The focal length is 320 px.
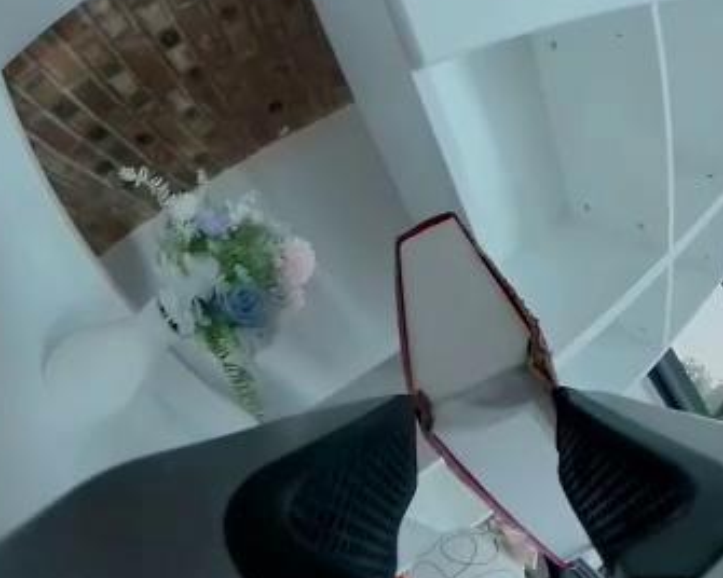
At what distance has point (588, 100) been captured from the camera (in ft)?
1.197

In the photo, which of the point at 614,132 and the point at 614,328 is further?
the point at 614,328

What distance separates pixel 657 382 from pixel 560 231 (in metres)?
1.091

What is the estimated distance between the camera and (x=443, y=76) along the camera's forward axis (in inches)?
16.71

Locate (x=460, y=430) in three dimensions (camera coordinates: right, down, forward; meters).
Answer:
(0.028, 0.045, 0.097)

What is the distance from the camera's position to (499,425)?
0.305 feet

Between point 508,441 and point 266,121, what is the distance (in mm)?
963

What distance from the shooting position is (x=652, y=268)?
0.373 m

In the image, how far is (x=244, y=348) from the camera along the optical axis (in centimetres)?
33.7

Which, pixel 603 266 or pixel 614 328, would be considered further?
pixel 614 328

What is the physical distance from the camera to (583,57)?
322 millimetres

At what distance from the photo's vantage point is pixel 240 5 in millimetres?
509

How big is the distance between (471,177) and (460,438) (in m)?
0.497

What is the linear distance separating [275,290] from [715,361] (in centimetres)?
194.0

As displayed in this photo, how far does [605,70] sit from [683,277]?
63.2 centimetres

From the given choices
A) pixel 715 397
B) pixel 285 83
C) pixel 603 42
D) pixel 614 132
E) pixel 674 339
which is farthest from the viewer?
pixel 715 397

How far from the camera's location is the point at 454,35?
18.1 centimetres

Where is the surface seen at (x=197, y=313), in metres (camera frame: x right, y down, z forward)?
(-0.154, 0.025, 0.320)

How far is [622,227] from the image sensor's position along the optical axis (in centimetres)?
44.8

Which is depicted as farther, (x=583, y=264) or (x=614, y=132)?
(x=583, y=264)

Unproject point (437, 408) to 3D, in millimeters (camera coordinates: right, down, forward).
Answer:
(22, 38, 100)

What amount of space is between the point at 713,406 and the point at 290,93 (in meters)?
2.227

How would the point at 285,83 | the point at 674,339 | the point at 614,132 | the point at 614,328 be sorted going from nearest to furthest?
the point at 614,132
the point at 674,339
the point at 614,328
the point at 285,83
